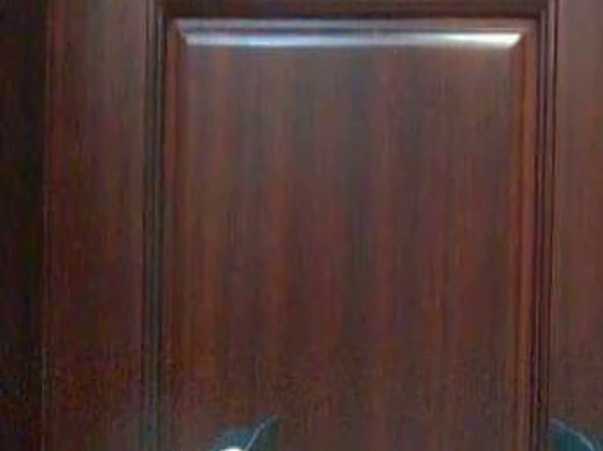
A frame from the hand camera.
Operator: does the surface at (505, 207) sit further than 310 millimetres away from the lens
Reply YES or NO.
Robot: YES
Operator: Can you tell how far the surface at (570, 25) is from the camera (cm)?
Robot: approx. 58.1 centimetres
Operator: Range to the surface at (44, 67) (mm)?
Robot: approx. 690 millimetres
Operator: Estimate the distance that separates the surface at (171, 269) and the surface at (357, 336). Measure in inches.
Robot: approx. 8.5 inches
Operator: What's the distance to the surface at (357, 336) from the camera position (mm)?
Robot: approx. 622 millimetres
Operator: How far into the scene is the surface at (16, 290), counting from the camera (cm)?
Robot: approx. 65.1 centimetres
